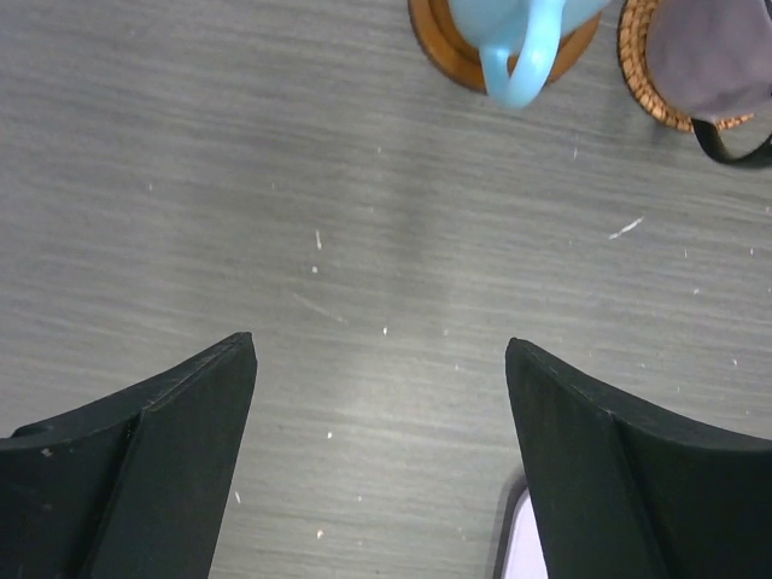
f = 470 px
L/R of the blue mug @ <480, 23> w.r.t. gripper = right
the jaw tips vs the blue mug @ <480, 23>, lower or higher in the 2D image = lower
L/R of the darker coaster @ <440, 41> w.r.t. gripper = right
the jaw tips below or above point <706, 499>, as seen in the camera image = above
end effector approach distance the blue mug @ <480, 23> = 15.8 centimetres
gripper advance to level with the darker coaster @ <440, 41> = 19.0 centimetres
